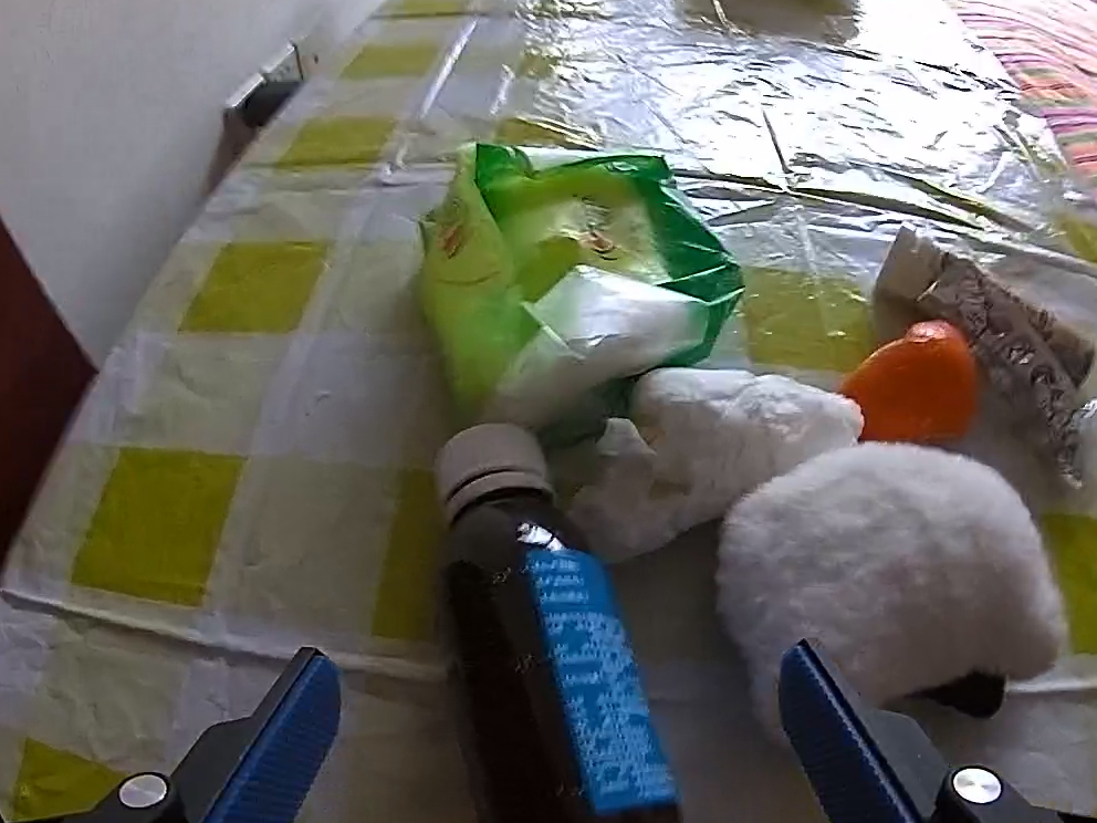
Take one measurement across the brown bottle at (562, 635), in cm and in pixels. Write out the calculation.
Real size ≈ 3.7 cm
Edge pixels: (456, 661), (622, 621)
Size in pixels = √((622 − 456)² + (661 − 621)²) = 171 px
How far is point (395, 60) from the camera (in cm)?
37.2
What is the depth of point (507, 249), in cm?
19.4
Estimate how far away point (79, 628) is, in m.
0.173
